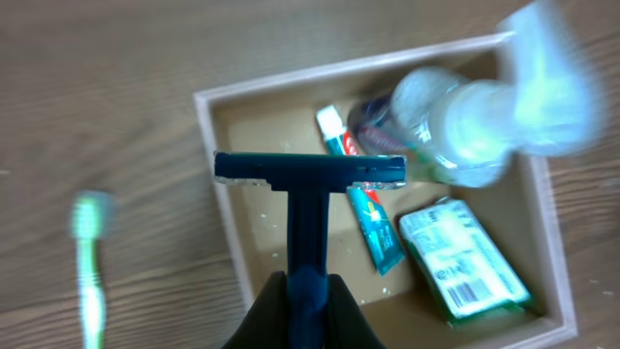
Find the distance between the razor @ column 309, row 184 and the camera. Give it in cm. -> Maybe 7.4cm.
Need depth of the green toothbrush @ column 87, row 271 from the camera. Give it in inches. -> Around 9.8in.
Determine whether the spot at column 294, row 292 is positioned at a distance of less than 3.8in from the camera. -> Yes.
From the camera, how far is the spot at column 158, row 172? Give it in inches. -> 10.1in, roughly.
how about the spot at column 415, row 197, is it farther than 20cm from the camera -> Yes.
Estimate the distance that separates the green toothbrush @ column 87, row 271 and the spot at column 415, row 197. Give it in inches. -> Around 11.1in, point to point.
